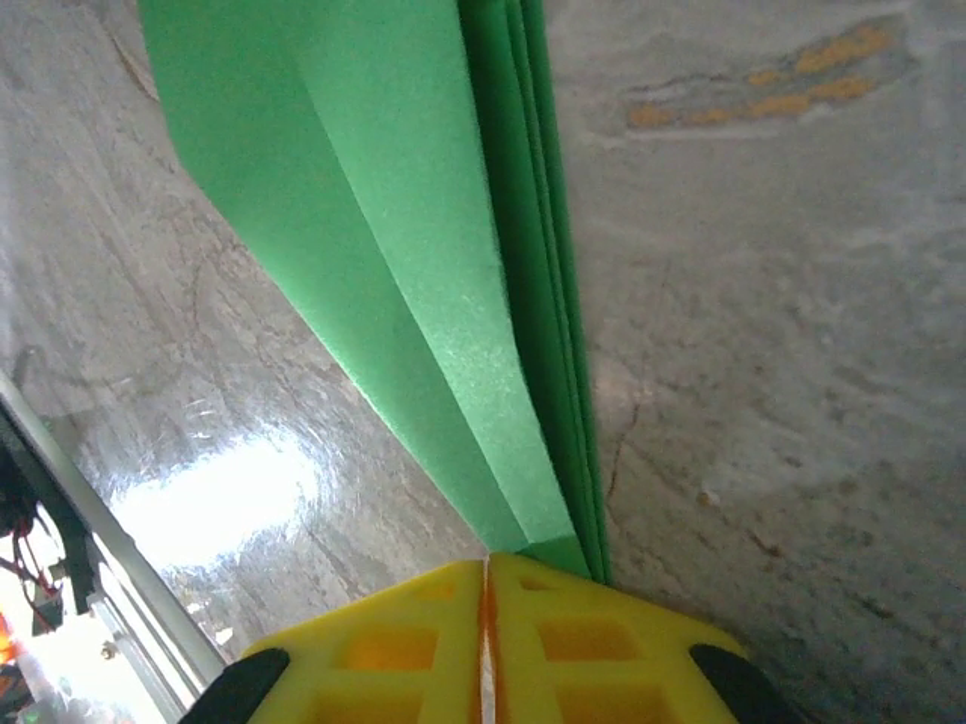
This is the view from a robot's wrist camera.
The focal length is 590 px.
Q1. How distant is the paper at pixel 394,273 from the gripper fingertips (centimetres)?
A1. 5.2 centimetres

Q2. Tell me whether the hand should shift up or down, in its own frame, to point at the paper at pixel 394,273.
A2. up

